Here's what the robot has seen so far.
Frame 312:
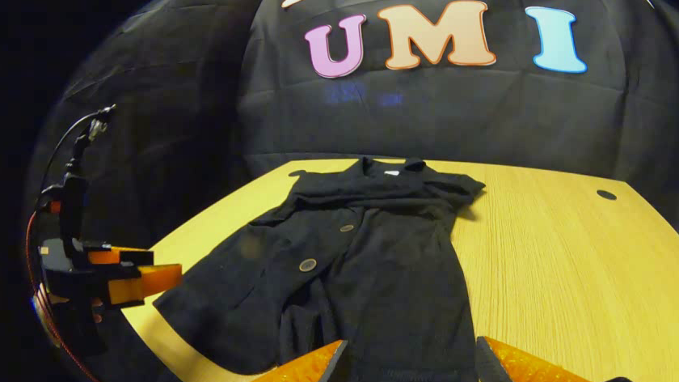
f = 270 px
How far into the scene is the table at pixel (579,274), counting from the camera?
8.1 inches.
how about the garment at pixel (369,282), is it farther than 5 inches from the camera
Yes.
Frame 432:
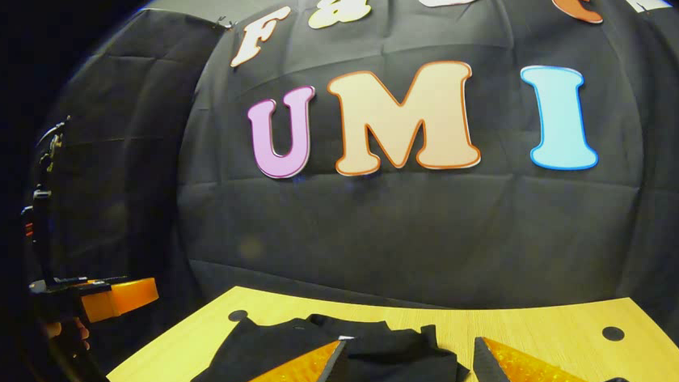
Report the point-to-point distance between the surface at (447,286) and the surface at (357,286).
9.7 inches.
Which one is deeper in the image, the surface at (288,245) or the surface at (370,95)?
The surface at (288,245).
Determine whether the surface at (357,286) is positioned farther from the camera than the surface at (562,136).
Yes.
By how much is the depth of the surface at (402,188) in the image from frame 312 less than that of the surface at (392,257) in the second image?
7.4 inches.
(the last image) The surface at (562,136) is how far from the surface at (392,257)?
21.2 inches.
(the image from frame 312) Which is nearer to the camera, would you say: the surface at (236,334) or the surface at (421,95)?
The surface at (236,334).
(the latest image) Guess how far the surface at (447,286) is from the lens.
22.6 inches.
